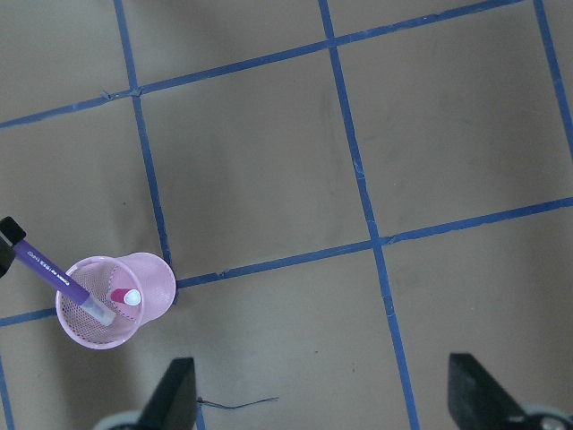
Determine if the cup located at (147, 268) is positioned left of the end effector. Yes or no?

Yes

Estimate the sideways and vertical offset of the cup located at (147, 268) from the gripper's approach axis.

Left 164 mm / down 31 mm

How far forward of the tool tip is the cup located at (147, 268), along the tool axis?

284 mm

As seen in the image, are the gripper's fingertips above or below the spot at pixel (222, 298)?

Below

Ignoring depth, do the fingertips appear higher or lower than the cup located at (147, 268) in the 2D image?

Lower

